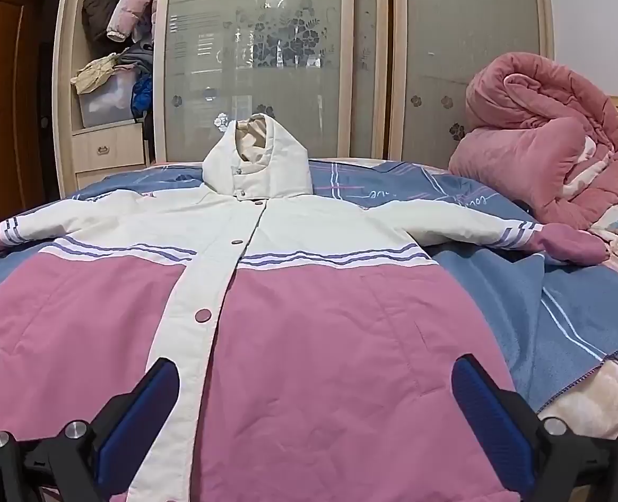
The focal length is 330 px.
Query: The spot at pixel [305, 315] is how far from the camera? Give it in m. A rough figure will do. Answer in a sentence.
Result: It's 0.27 m away.
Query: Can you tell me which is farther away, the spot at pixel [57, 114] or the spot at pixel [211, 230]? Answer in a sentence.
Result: The spot at pixel [57, 114] is further.
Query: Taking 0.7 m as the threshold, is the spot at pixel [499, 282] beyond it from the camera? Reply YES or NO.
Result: NO
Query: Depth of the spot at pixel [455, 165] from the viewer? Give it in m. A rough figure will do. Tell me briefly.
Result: Looks like 1.07 m.
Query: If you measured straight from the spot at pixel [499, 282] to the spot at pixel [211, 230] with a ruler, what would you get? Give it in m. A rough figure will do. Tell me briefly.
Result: Somewhere around 0.40 m.
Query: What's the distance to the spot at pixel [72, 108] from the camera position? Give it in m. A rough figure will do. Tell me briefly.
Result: Roughly 1.20 m.
